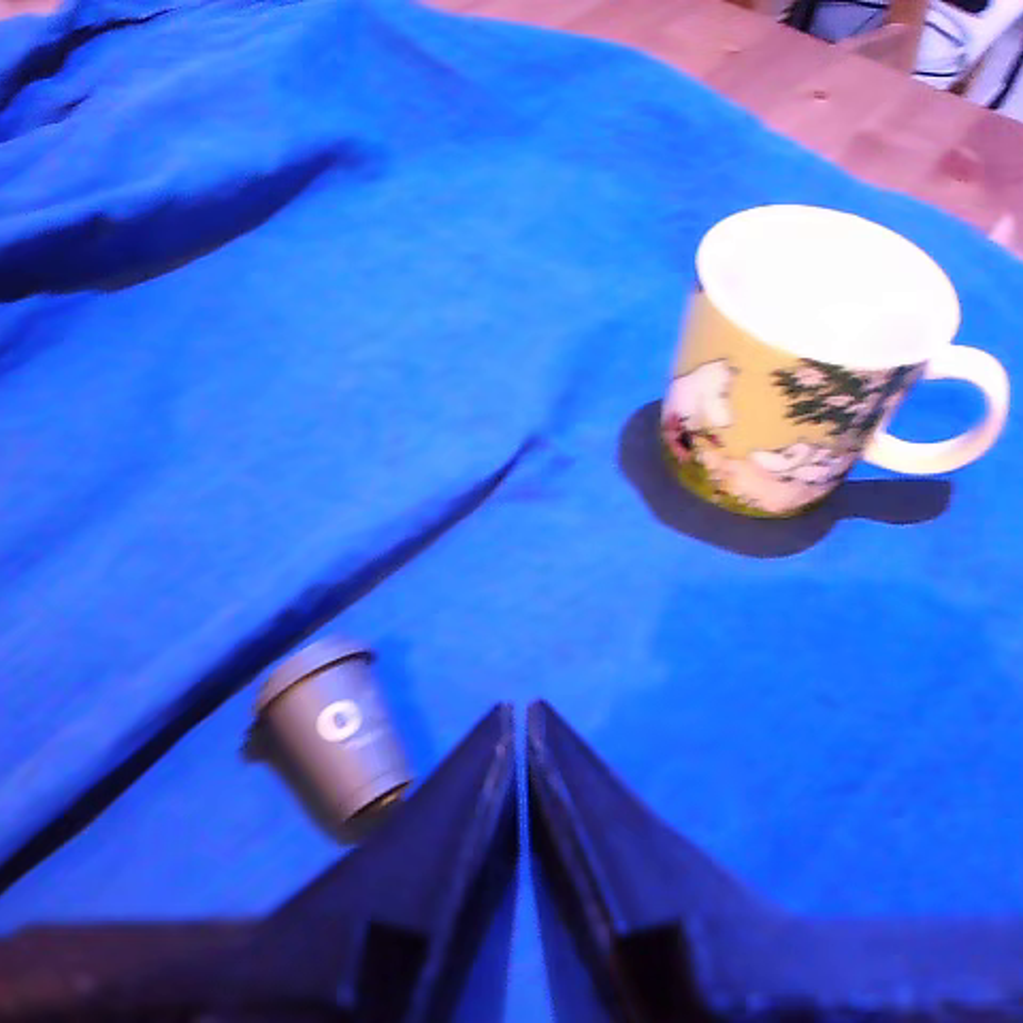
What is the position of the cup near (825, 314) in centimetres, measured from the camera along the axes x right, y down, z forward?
12.0, -7.1, 33.4

